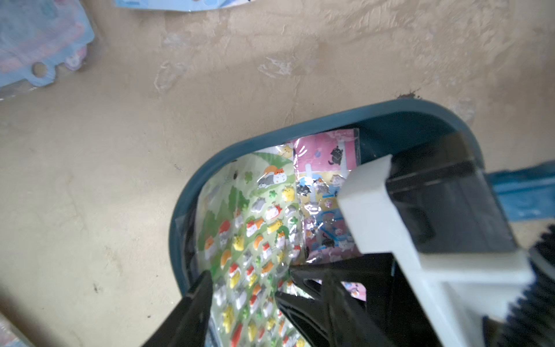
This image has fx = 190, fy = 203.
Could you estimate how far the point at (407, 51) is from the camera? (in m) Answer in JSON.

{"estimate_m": 0.150}

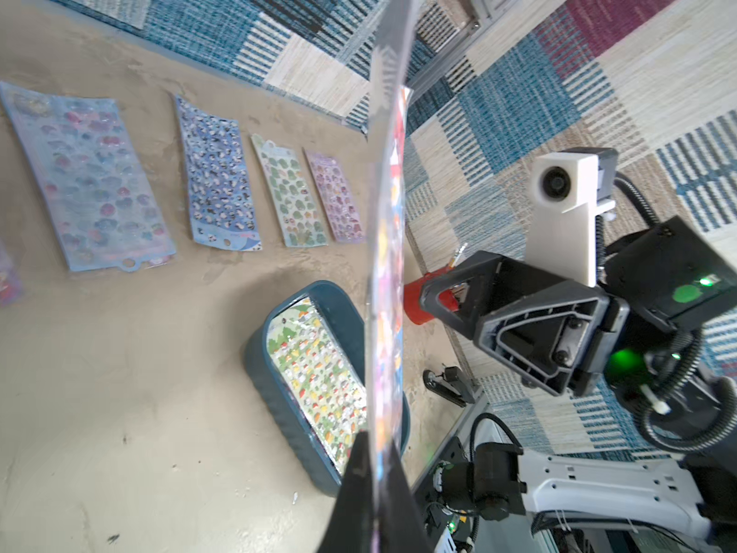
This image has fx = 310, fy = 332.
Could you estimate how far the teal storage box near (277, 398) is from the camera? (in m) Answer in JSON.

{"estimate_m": 0.360}

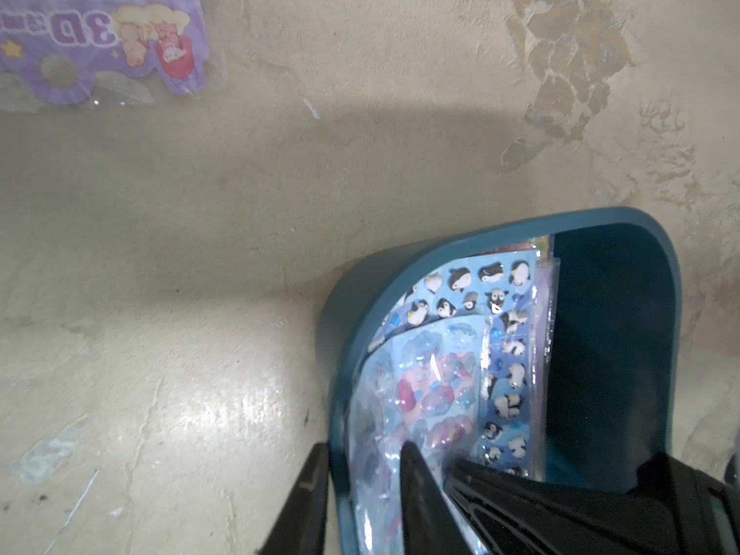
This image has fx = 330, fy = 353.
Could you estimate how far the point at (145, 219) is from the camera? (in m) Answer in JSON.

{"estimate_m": 0.121}

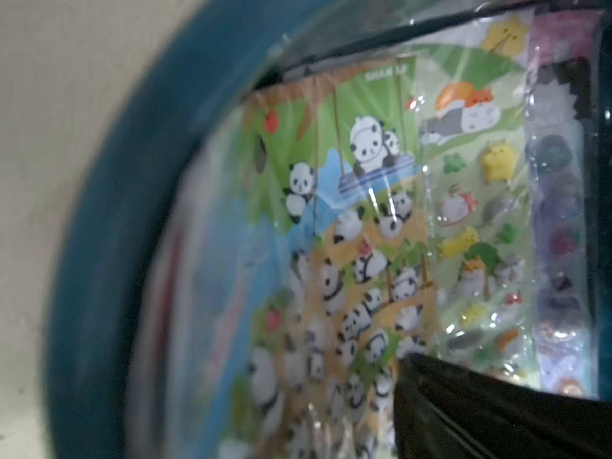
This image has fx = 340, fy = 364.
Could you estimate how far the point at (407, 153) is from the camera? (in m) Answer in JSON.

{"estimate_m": 0.096}

